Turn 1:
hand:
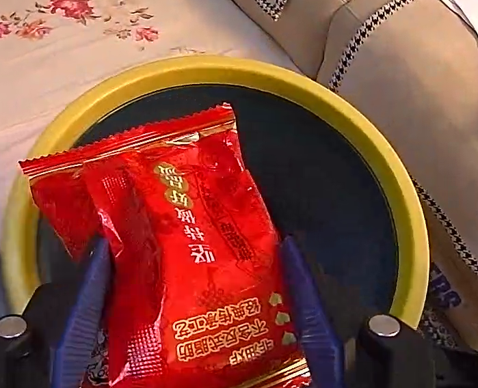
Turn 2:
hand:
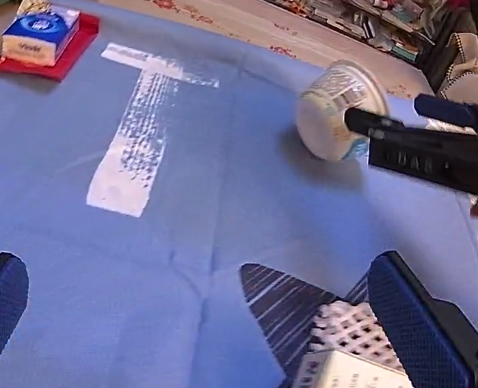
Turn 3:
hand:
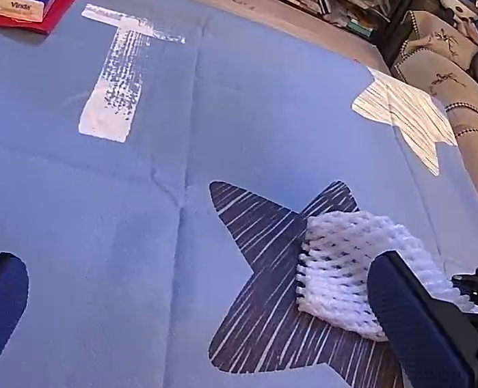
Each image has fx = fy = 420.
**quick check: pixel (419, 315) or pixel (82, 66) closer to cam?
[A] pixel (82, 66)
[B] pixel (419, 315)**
B

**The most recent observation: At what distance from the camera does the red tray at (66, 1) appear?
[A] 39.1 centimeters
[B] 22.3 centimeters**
A

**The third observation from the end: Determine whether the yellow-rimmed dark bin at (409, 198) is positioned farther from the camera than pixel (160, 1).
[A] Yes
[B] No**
B

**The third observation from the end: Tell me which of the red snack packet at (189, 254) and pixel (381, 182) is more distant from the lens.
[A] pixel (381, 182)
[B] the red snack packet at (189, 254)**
A

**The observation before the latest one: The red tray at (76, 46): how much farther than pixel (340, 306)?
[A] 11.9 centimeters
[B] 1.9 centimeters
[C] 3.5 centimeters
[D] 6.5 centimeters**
A

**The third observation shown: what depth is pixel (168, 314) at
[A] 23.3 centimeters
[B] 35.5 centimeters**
A

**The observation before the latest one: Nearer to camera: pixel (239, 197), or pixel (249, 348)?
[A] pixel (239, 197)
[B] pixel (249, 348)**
B

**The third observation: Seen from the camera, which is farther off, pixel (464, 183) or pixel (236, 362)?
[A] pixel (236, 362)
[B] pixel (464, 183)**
B

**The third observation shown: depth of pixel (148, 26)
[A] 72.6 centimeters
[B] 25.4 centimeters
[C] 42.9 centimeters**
C

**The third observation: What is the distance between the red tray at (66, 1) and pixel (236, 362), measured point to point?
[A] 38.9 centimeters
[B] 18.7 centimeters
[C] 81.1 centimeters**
A

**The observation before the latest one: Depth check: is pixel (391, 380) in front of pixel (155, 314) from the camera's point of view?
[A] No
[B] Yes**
B

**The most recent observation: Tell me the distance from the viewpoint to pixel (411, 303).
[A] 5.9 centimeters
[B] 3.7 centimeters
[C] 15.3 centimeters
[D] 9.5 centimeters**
D

